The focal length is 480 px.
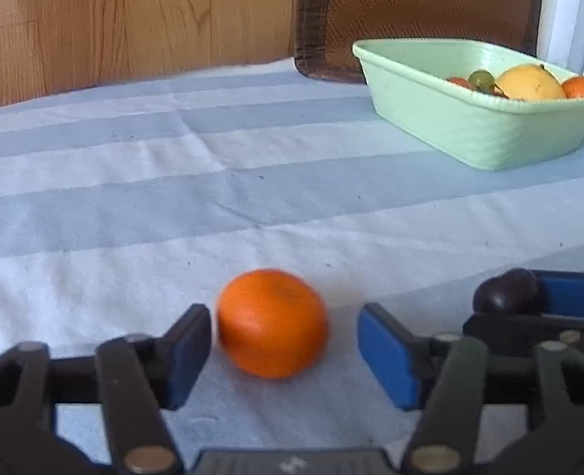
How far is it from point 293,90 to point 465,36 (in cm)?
28.7

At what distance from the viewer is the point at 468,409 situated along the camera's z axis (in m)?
0.074

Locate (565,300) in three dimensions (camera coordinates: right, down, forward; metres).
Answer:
(0.107, 0.026, 0.168)

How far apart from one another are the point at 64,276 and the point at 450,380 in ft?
0.565

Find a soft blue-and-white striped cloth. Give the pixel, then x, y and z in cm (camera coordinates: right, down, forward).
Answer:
(85, 211), at (-10.9, -1.3, 23.9)

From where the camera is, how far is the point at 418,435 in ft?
0.223

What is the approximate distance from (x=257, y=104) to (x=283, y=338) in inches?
11.29

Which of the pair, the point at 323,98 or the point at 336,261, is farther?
the point at 323,98

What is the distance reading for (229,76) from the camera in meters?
0.492

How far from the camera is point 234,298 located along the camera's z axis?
0.478 ft

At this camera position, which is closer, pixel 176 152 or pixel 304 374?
pixel 304 374

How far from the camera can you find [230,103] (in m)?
0.396

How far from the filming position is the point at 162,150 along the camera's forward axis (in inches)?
12.01

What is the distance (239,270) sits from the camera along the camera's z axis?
208mm

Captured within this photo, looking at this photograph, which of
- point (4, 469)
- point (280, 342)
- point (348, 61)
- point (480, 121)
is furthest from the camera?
point (348, 61)

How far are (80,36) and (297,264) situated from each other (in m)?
0.364

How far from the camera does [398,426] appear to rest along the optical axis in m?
0.148

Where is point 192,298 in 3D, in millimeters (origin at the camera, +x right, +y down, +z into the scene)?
(-40, 25, 193)
